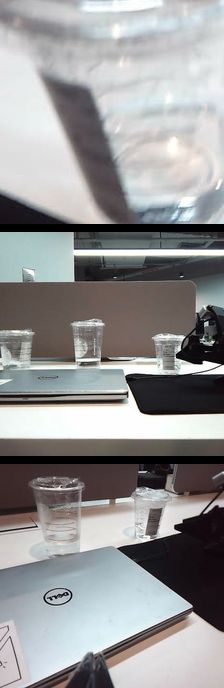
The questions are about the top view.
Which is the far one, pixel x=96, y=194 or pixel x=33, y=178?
pixel x=33, y=178

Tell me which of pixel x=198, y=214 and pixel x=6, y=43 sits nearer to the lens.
pixel x=198, y=214

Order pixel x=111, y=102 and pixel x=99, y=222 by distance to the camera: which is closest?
pixel x=111, y=102

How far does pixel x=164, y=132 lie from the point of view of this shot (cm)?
14.4

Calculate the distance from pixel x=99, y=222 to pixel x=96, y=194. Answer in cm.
1.7

